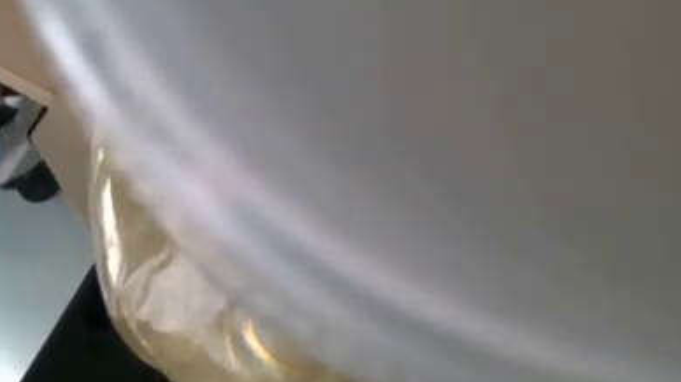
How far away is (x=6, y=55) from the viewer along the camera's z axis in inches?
26.62

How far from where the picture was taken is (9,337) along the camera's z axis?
5.730ft

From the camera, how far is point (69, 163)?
0.634 meters

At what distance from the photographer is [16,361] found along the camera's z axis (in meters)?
1.670

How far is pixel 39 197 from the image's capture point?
1.910m
